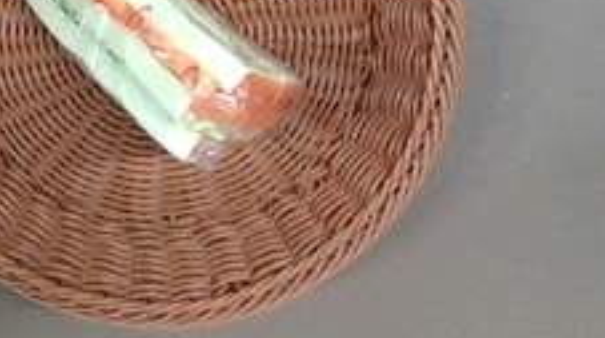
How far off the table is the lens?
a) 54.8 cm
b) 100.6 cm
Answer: a
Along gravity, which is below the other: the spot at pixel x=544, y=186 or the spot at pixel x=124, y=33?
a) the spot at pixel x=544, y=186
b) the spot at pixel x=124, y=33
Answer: a
